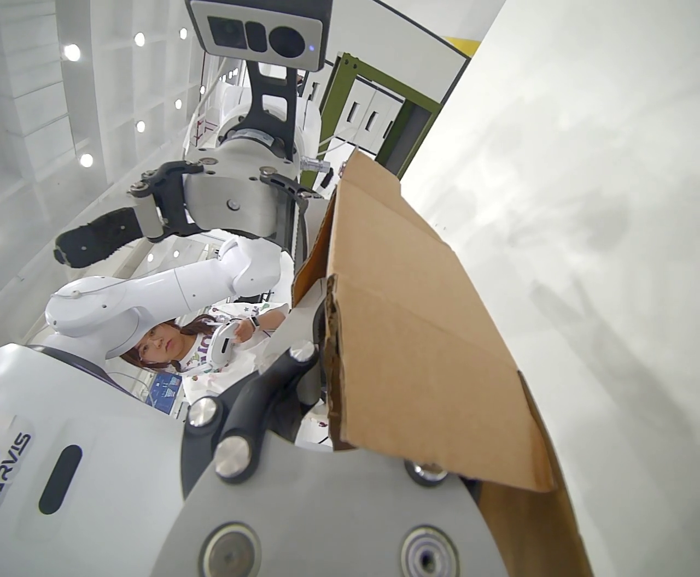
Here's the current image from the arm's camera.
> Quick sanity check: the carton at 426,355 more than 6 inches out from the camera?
No.
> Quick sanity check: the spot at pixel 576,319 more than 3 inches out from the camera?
Yes.
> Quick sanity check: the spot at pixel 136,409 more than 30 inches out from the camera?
No.
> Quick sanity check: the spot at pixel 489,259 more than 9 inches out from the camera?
Yes.
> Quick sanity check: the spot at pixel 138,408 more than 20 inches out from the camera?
No.
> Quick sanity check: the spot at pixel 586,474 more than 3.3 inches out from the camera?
Yes.
